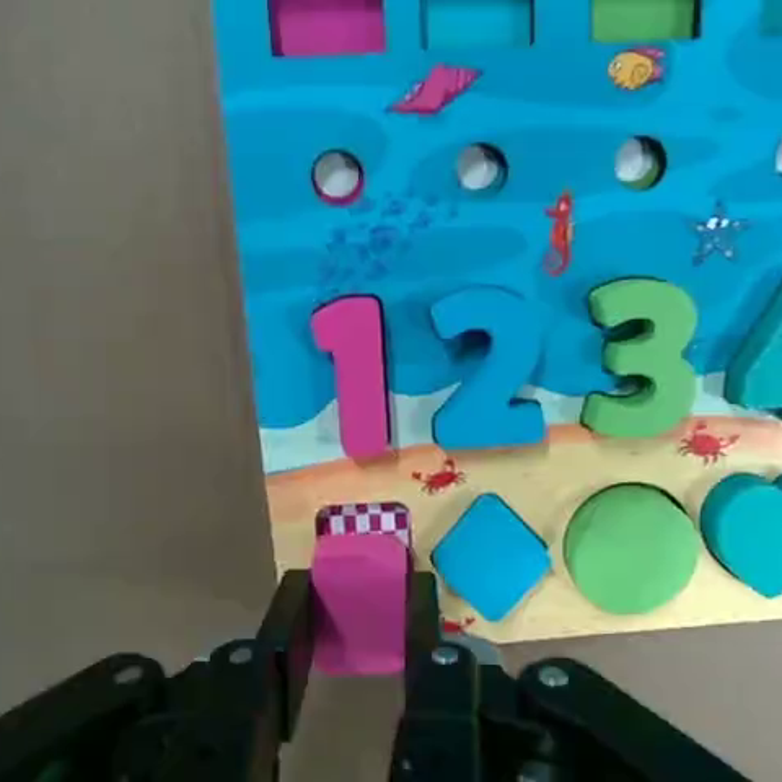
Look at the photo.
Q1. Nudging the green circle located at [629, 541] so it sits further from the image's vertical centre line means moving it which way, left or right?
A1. right

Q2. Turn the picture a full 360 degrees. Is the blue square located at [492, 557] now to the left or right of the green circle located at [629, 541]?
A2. left

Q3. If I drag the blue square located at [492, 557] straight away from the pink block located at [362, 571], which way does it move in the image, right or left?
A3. right

